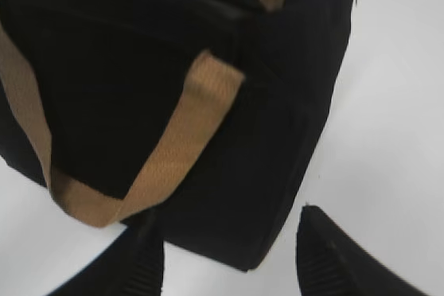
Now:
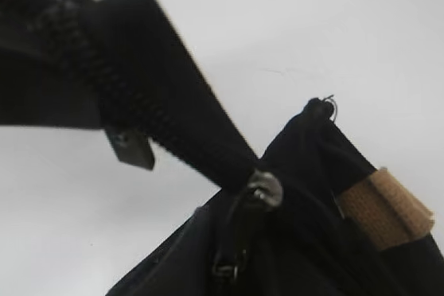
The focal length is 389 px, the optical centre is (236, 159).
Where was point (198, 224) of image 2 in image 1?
on the gripper
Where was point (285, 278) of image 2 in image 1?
on the gripper
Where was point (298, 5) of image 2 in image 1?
out of view
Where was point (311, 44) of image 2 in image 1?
out of view
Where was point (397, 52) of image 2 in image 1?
out of view
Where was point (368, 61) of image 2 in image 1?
out of view
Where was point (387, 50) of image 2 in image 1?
out of view
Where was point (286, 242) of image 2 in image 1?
on the gripper
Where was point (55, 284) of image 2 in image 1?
out of view
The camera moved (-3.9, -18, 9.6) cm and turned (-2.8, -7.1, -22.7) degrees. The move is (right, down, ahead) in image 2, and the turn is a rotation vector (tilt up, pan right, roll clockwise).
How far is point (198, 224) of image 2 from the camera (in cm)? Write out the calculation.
Same point in image 1: it moves with the camera, so can't triangulate
Depth by eye: about 10.4 cm
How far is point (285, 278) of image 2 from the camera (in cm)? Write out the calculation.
Same point in image 1: it moves with the camera, so can't triangulate
Depth by eye: about 8.1 cm
